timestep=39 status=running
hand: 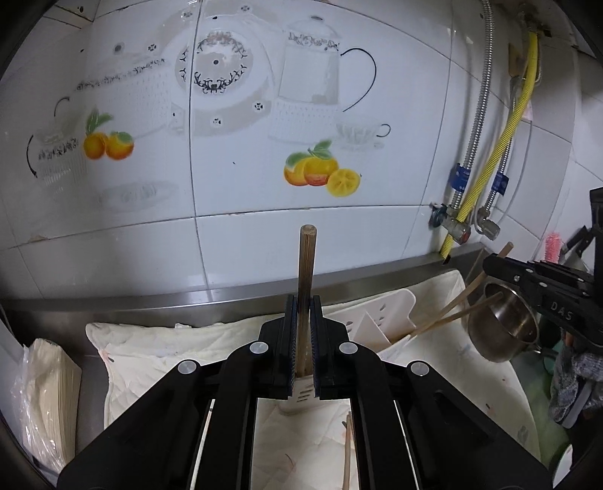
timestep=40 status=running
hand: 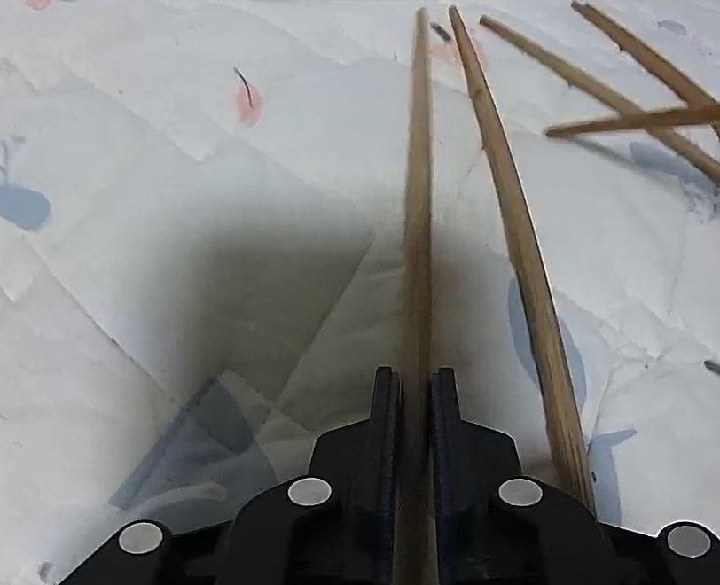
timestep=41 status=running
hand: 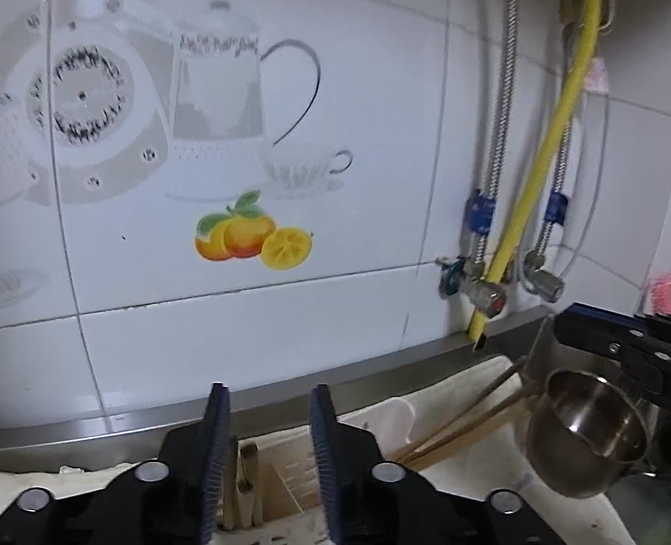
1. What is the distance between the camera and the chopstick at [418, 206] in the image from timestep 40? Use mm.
It's 165 mm away.
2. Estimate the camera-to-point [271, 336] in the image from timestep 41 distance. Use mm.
360 mm or so.
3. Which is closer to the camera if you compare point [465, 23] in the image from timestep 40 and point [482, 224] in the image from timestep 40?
Point [482, 224] in the image from timestep 40 is closer to the camera.
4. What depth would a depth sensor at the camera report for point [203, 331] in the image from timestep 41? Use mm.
About 321 mm from the camera.
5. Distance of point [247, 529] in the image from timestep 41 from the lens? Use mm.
Its depth is about 206 mm.
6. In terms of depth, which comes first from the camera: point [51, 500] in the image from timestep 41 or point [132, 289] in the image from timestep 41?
It's point [51, 500] in the image from timestep 41.
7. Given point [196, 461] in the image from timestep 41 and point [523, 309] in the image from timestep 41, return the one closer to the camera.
Point [196, 461] in the image from timestep 41 sits closer.
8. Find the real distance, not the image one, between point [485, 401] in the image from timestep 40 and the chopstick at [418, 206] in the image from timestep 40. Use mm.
I get 64 mm.
